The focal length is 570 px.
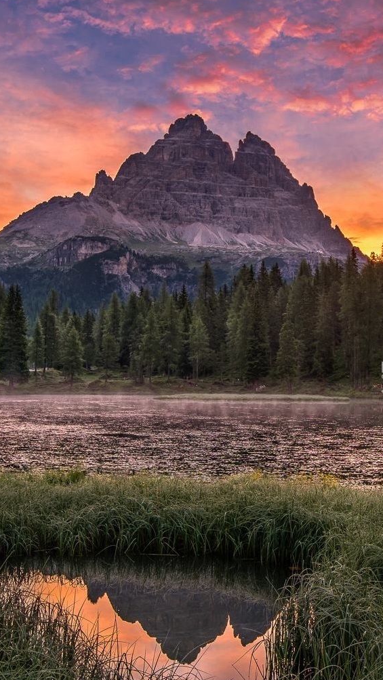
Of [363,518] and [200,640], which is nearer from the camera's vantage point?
[200,640]

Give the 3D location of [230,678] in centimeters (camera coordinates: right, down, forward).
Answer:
(51, 440, 739)

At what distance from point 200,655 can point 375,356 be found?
7327cm

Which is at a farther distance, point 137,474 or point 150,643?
point 137,474

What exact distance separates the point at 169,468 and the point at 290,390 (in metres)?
57.9

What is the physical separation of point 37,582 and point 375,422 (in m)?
35.6

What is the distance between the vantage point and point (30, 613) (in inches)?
295

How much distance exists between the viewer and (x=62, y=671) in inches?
233

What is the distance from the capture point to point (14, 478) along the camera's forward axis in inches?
616

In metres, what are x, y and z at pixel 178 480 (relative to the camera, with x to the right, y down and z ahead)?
(-0.35, 3.79, 15.41)

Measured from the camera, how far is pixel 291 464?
74.6 ft

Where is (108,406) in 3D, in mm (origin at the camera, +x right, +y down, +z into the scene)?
(-8637, 6926, 59360)

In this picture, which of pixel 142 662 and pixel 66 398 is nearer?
pixel 142 662

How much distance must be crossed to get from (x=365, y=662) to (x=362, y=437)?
28.1 m

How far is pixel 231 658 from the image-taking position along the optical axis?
8037mm

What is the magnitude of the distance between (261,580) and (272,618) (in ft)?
5.33

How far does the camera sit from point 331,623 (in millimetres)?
7130

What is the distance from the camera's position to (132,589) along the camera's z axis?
10554 mm

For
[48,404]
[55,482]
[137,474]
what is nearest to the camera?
[55,482]

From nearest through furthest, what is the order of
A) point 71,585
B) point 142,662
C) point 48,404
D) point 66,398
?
point 142,662, point 71,585, point 48,404, point 66,398

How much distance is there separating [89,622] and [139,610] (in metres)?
1.03

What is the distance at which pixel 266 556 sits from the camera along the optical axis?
12011 millimetres

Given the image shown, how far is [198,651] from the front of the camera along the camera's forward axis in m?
8.23
